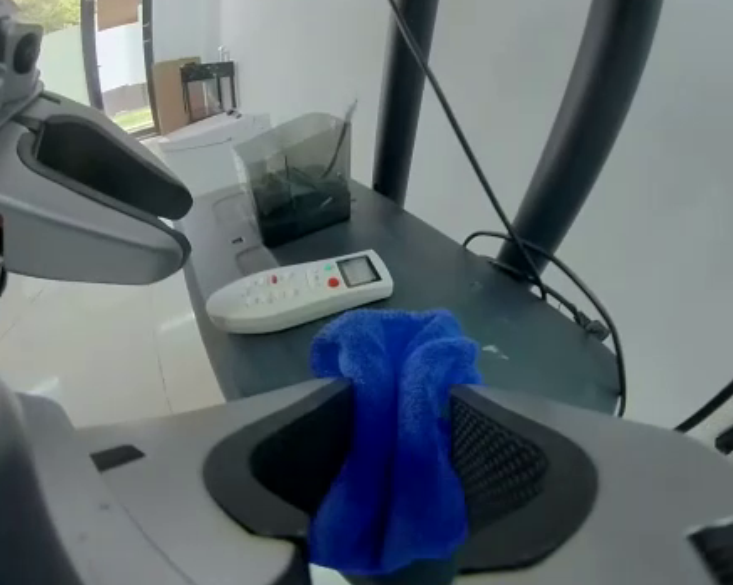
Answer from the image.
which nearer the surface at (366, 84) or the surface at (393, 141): the surface at (393, 141)
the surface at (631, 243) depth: 345 millimeters
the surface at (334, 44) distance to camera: 758 millimeters
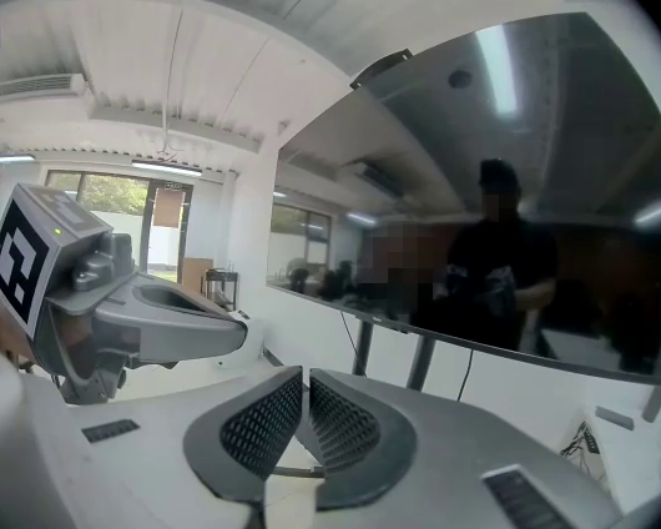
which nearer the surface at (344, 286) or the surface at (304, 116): the surface at (344, 286)
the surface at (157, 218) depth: 2656 millimeters
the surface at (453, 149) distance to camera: 310 millimeters
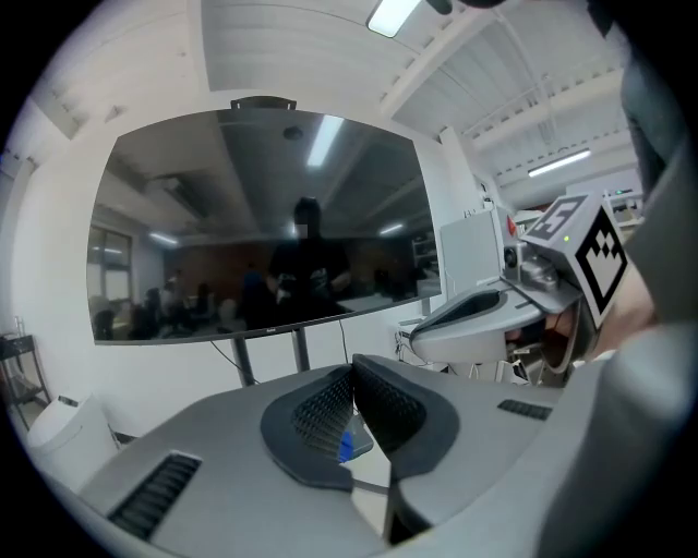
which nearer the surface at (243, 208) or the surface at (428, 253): the surface at (243, 208)
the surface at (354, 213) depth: 474 millimeters
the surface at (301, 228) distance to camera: 411 millimeters
